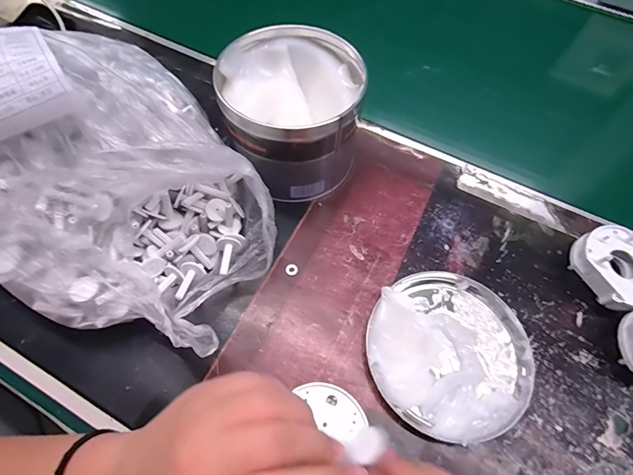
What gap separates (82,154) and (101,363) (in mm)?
164

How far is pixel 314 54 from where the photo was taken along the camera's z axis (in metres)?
0.357

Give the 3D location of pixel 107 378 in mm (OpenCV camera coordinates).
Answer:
(-164, 111, 289)

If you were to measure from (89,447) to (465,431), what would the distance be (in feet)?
0.812

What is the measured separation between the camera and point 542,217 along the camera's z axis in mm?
373

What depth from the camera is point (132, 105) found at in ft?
0.871

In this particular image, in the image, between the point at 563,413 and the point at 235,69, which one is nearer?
the point at 563,413

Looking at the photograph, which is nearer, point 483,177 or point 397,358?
point 397,358

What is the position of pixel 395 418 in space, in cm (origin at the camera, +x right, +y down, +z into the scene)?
(6.0, 13.6, 27.9)

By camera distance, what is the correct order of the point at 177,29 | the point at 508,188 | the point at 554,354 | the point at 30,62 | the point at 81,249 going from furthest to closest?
the point at 177,29 → the point at 508,188 → the point at 554,354 → the point at 81,249 → the point at 30,62

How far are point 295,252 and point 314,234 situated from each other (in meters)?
0.026

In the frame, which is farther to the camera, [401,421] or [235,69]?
[235,69]

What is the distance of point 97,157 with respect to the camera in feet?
0.824

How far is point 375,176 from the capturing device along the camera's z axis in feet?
1.266

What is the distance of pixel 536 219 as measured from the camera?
0.372 meters

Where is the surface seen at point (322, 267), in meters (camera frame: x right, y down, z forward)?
(0.005, 0.027, 0.337)

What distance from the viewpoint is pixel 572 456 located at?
0.275 meters

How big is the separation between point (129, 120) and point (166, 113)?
2.6 centimetres

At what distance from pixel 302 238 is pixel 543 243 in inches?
9.14

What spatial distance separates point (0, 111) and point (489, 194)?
1.336ft

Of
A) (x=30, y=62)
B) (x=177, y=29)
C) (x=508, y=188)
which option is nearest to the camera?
(x=30, y=62)

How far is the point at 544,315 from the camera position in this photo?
325 millimetres

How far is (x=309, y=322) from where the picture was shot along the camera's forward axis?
0.313 metres
